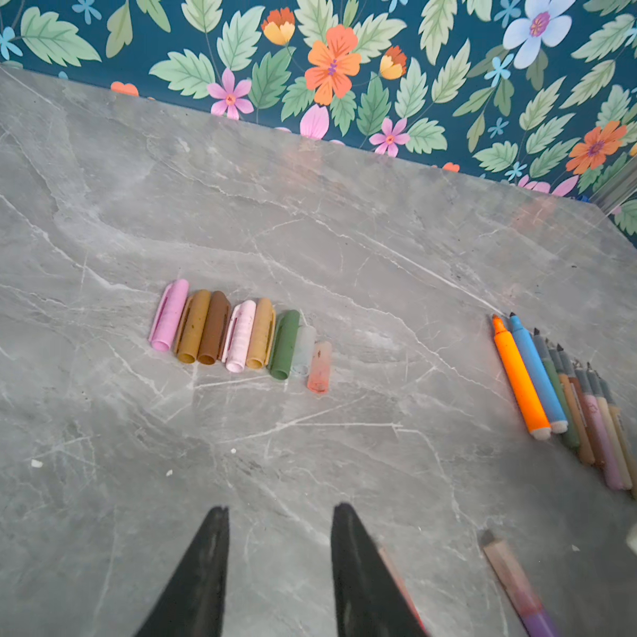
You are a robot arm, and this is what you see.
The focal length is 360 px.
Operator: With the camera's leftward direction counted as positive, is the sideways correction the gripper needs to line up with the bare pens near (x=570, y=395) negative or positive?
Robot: negative
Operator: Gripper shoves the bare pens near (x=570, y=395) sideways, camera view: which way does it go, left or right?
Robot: right
